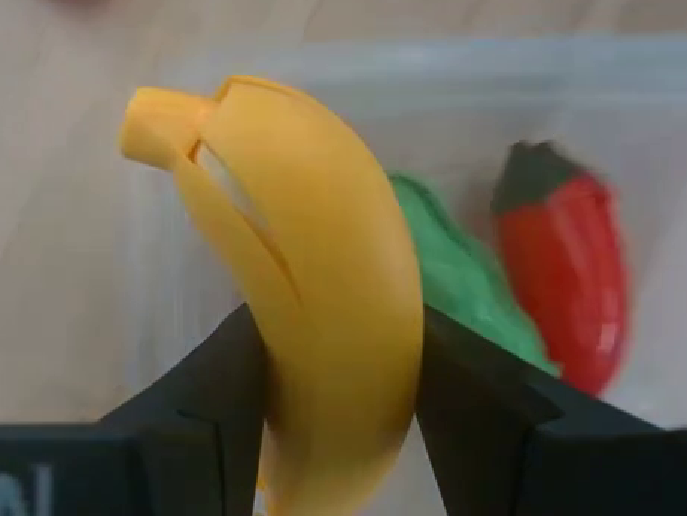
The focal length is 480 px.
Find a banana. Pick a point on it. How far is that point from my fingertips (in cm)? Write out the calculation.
Where the fingertips would meet: pixel (324, 329), depth ~ 10.9 cm
Banana: pixel (310, 278), depth ~ 7.6 cm
Ahead = object depth - fingertip depth = 7.6 - 10.9 = -3.3 cm
Right of the fingertips ~ -0.5 cm
Down from the fingertips ~ -1.4 cm
Total distance = sqrt(ahead**2 + right**2 + down**2) = sqrt((-3.3)**2 + (-0.5)**2 + (-1.4)**2) = 3.6 cm
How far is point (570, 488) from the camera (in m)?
0.051
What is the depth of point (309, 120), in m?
0.078
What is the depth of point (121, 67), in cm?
14.5
